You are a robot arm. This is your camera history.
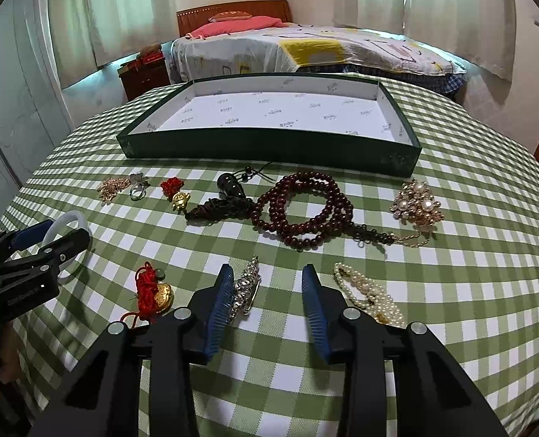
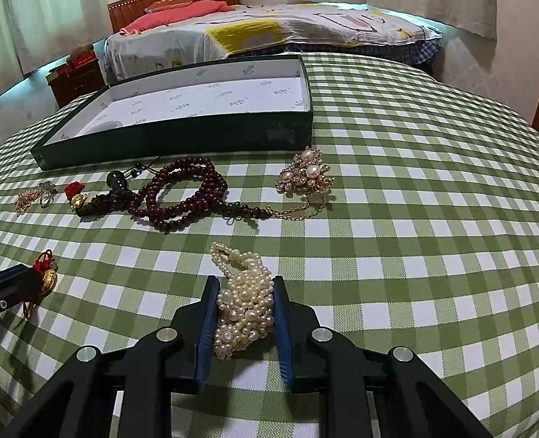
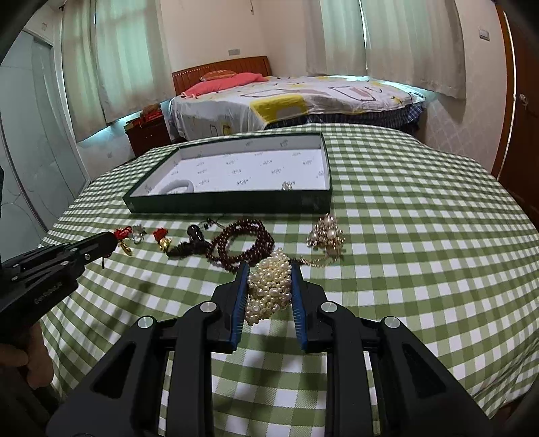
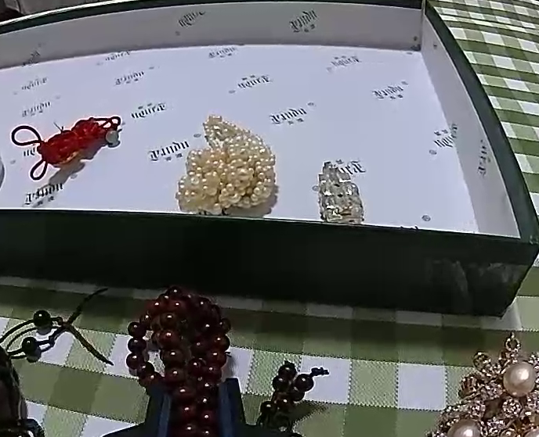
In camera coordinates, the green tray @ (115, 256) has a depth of 145 millimetres.
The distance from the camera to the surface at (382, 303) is 145 millimetres.
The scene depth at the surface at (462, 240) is 120 millimetres.
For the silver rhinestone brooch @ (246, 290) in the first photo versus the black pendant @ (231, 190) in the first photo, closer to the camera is the silver rhinestone brooch.
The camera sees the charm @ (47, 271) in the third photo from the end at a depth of 134 millimetres.
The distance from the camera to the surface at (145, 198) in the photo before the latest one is 276 millimetres.
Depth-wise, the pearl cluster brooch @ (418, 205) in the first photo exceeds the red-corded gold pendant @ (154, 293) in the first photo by 24 millimetres.
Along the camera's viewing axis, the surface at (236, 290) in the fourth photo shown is 150 millimetres out.
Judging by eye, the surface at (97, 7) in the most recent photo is 295 millimetres from the camera.
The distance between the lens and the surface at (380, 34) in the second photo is 853 millimetres.
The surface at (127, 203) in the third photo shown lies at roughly 294 millimetres from the camera.
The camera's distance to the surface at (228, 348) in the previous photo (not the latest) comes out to 63 millimetres.
